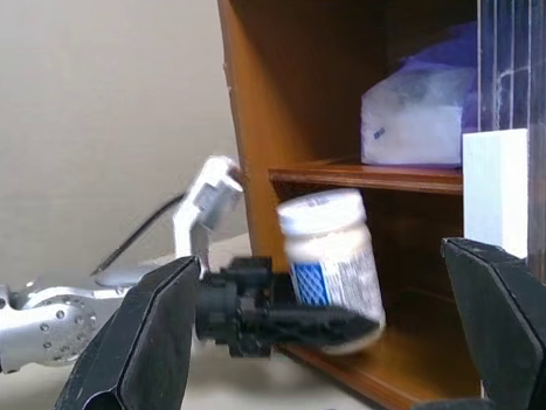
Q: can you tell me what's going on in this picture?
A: a robot arm with a black gripper is holding a white-lidded container in front of a brown wooden shelf, seen from between another gripper's dark fingers.
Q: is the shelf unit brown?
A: yes, it's brown.
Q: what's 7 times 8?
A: it's 56
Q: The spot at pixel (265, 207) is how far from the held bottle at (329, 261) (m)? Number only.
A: 0.115
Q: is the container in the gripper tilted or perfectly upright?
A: it's tilted a bit to one side.
